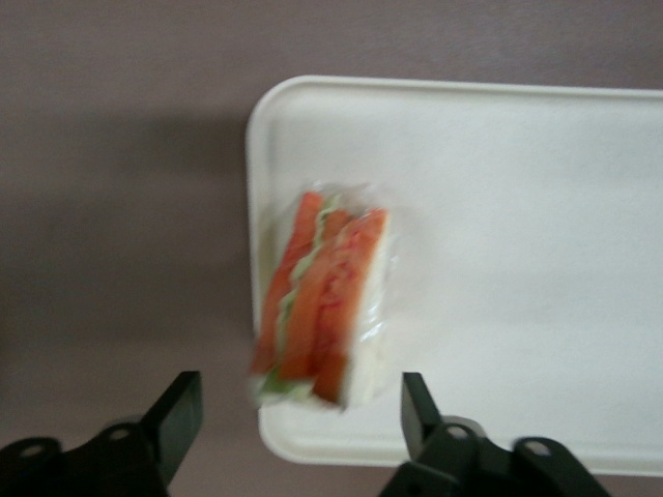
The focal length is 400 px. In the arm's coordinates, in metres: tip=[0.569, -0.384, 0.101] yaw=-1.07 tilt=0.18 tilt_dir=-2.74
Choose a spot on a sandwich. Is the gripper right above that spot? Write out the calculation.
Sandwich: at (324, 299)
Going straight down, the gripper lands at: (304, 382)
Gap right in the picture ~ 0.008 m
Gap up in the picture ~ 0.025 m
Picture right, in the arm's axes = (cos(yaw), sin(yaw)) = (cos(-1.07), sin(-1.07)) = (0.480, -0.877)
Picture up, in the arm's axes = (-sin(yaw), cos(yaw)) = (0.877, 0.480)
Move = gap right * picture right + gap up * picture up = 0.008 * (0.480, -0.877) + 0.025 * (0.877, 0.480) = (0.026, 0.005) m
New position = tip + move = (0.569, -0.384) + (0.026, 0.005) = (0.595, -0.379) m
Length of the move = sqrt(0.026**2 + 0.005**2) = 0.026 m
Lined up (within 0.02 m)? 0.026 >= 0.02, so no
